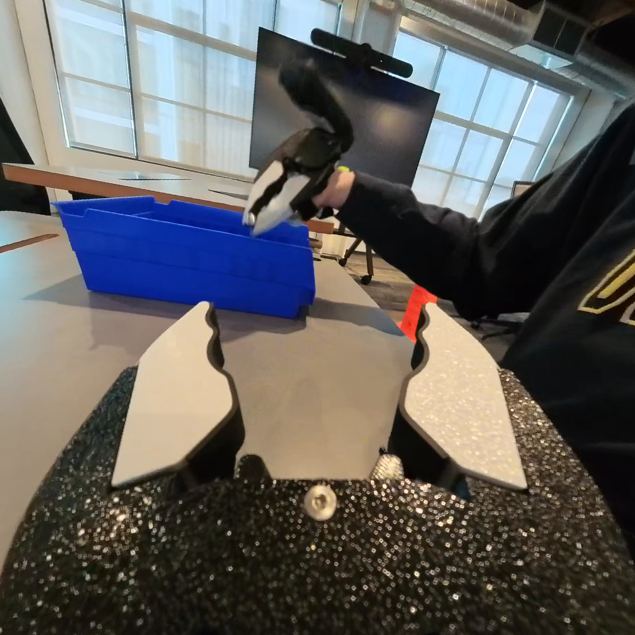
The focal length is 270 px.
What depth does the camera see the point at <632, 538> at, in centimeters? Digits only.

15.2

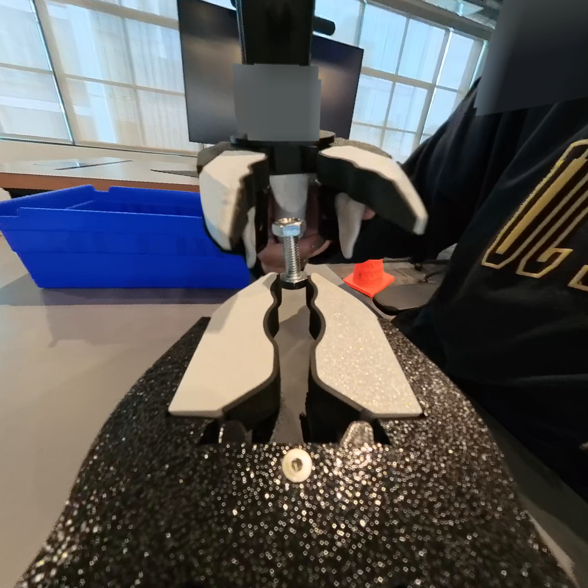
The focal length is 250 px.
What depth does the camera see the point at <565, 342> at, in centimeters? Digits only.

15.0

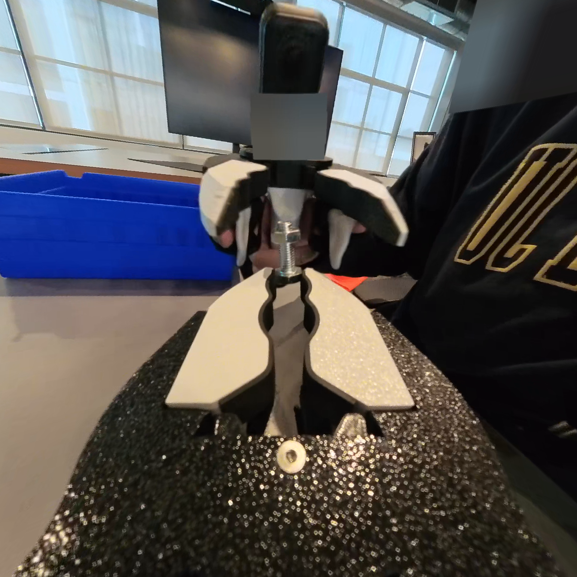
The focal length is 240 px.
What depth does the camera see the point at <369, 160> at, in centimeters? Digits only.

446.9

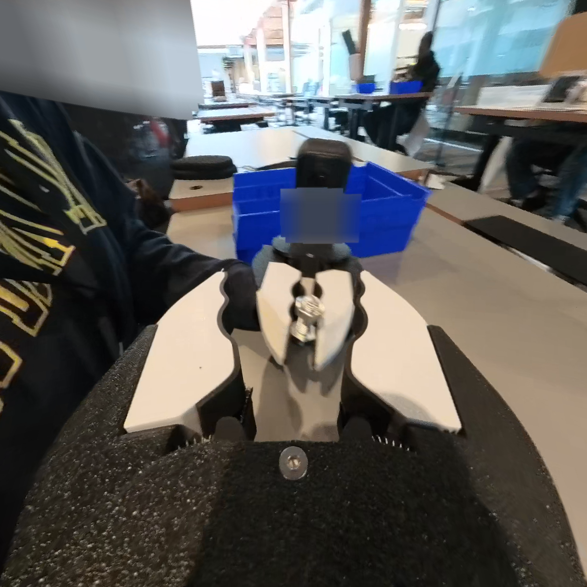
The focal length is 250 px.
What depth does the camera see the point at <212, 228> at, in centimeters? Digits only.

53.0

